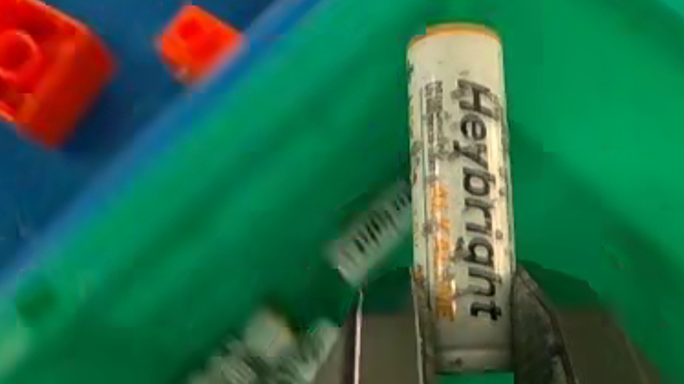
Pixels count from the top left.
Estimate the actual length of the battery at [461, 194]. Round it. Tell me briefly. It's about 5 centimeters long.
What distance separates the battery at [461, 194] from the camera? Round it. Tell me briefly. It's about 10 centimeters away.
